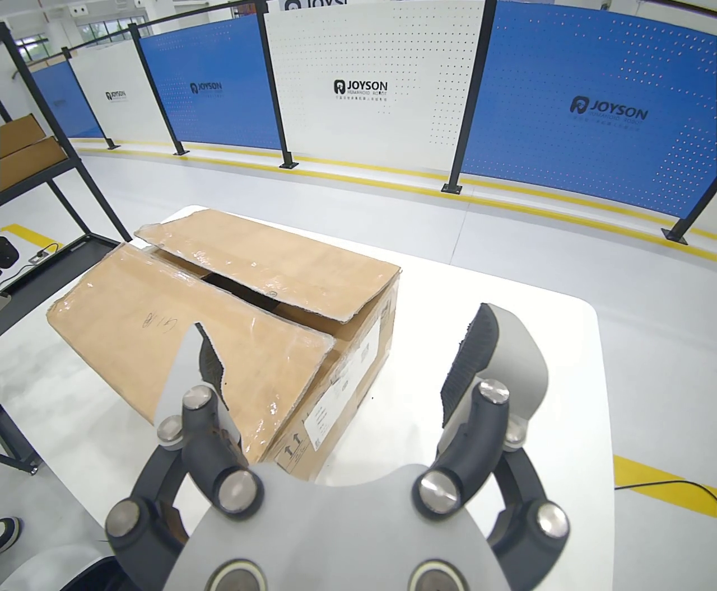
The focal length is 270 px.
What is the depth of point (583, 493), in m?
0.273
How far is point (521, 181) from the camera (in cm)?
186.0
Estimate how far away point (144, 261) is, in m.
0.285
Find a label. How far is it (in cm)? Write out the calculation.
Pixel: (320, 421)
Opposite edges: (309, 438), (379, 329)
Size in pixels = √((379 − 309)² + (438 − 329)²) = 130 px
Actual size ≈ 12.2 cm
Depth = focal length × actual size / size in pixels = 270 × 12.2 / 130 = 25.3 cm
